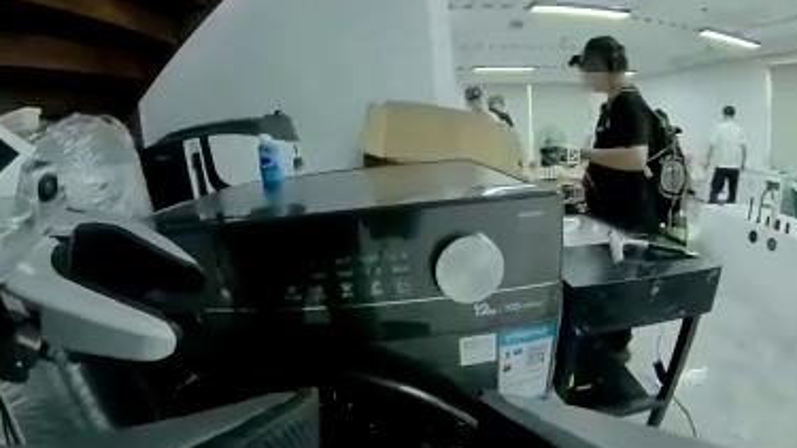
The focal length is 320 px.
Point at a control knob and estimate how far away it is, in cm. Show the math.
Location: (468, 266)
Endpoints: (444, 295), (493, 245)
Span in pixels = √((493 − 444)² + (295 − 245)²) = 70 px
Real span ≈ 6.4 cm
Distance from the camera = focal length × real span ÷ span in pixels = 320 × 6.4 ÷ 70 = 29.3 cm
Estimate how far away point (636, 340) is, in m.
1.63
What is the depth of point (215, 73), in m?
1.48
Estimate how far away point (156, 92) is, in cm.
148.7
